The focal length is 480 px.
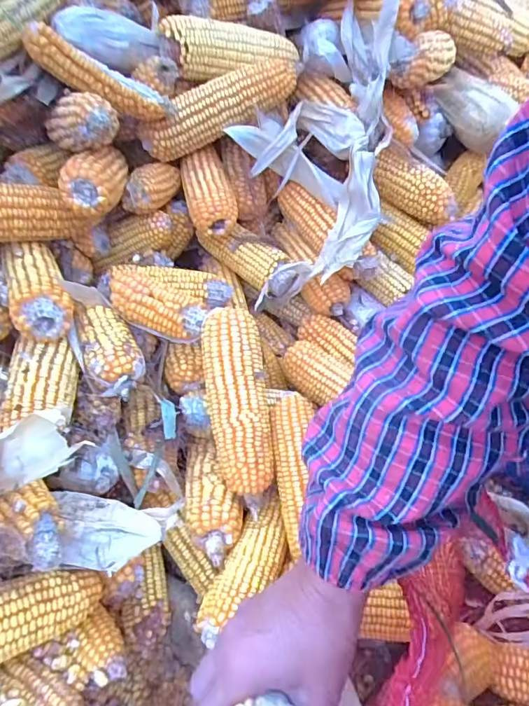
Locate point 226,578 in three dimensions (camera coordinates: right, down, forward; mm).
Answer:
(-31, 181, 389)

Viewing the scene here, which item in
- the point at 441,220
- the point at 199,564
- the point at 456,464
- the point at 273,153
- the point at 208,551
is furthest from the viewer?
the point at 441,220

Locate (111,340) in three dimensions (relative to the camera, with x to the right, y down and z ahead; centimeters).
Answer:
(-13.3, -1.1, 42.2)

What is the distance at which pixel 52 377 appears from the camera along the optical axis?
1.273ft

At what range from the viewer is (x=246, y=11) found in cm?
47.8

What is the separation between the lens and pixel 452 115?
543 millimetres

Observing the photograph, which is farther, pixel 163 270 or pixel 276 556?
pixel 163 270

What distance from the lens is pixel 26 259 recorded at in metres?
0.41

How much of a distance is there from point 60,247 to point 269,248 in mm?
216

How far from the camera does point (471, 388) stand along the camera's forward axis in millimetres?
245

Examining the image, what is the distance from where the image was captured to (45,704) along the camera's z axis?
0.30 metres

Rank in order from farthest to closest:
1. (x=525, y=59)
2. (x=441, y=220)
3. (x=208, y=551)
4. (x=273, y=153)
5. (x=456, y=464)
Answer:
(x=525, y=59) > (x=441, y=220) > (x=273, y=153) > (x=208, y=551) > (x=456, y=464)

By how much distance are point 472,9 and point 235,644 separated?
633mm

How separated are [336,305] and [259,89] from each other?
9.08 inches

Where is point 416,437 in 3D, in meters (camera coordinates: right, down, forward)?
(0.083, 0.046, 0.264)

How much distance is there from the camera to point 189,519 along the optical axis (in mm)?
413

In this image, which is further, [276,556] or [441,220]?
[441,220]

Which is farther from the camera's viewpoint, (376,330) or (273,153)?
(273,153)

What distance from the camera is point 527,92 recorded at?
1.794 feet

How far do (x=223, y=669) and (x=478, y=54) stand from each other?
649 mm

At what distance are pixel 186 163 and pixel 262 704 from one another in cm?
47.6

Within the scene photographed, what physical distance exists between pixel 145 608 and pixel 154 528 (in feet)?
0.43

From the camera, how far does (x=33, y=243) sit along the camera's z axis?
43.6cm
